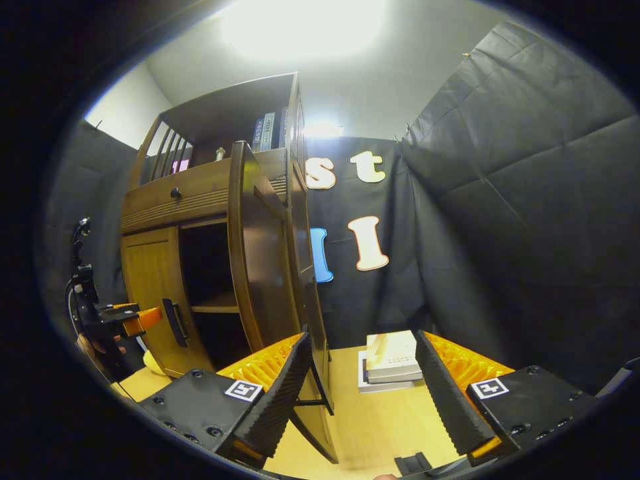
Question: how far away is the spot at (435, 353) from the camera in this shot
Answer: 3.6 in

Question: Distance from the spot at (497, 347) to the spot at (363, 259)?
Answer: 30.1 in

Question: How far is the spot at (435, 353) from the spot at (249, 170)?
Answer: 8.0 in

Question: Say whether the spot at (249, 170) is located less than 20 in from the camera that shot this. Reply YES or NO.
Answer: YES

Question: The spot at (309, 144) is less than 110 in from camera, true? Reply YES or NO.
Answer: YES

